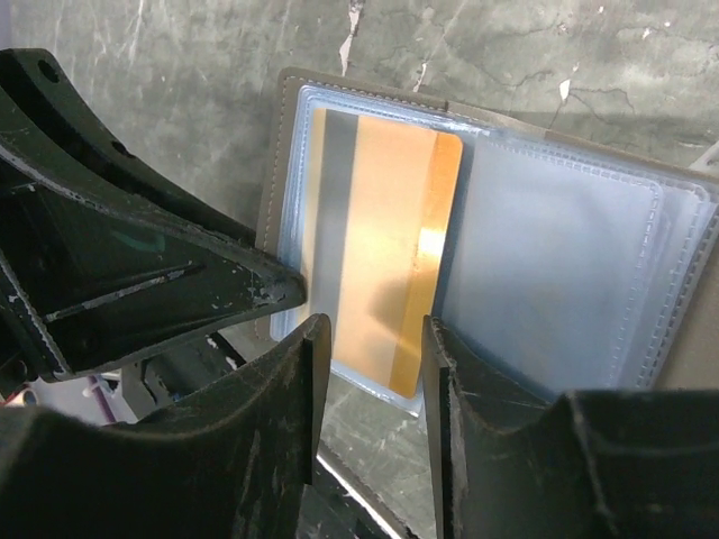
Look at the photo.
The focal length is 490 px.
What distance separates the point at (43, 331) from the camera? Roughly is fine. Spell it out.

Six inches.

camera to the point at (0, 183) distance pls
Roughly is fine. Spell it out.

Six inches.

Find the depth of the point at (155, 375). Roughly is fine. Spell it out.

Thirteen inches.

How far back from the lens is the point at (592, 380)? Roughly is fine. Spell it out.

Five inches.

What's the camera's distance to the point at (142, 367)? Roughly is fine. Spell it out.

Fourteen inches.

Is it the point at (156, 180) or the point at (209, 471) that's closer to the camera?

The point at (209, 471).

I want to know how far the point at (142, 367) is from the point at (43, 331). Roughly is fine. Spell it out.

Eight inches.

